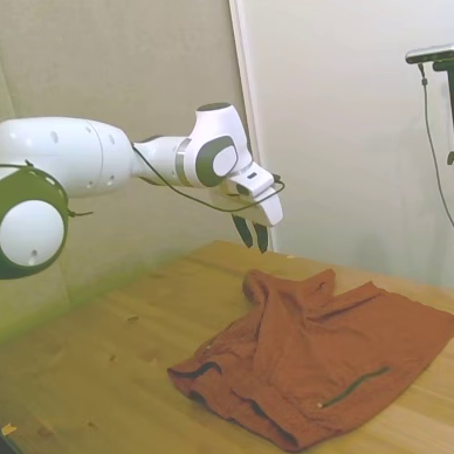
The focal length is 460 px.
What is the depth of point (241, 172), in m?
0.919
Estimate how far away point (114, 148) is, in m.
0.622
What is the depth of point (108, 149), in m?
0.613
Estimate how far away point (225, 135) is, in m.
0.861
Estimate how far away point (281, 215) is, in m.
0.941
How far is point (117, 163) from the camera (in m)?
0.627
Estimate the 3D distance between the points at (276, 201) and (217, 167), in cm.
16.0
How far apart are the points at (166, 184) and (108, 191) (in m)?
0.233
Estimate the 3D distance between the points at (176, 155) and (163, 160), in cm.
3.2
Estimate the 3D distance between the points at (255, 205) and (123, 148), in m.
0.359
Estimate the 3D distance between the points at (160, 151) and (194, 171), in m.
0.091
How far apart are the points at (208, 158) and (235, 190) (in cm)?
13.2
